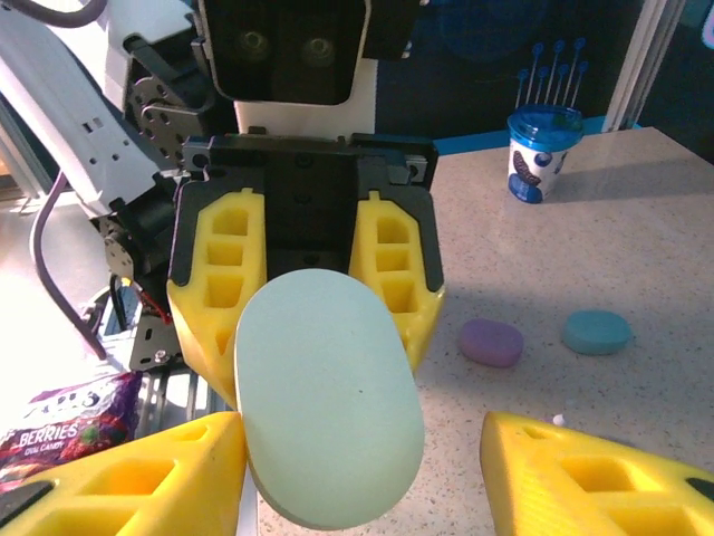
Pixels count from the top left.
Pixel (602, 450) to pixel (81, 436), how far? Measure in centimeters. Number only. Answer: 38.8
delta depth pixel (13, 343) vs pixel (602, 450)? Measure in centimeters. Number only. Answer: 40.6
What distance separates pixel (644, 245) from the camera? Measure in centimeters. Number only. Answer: 53.9
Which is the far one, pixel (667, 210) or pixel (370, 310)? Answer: pixel (667, 210)
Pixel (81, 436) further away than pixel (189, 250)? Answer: Yes.
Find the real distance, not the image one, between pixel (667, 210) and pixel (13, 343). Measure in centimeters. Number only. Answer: 82.4
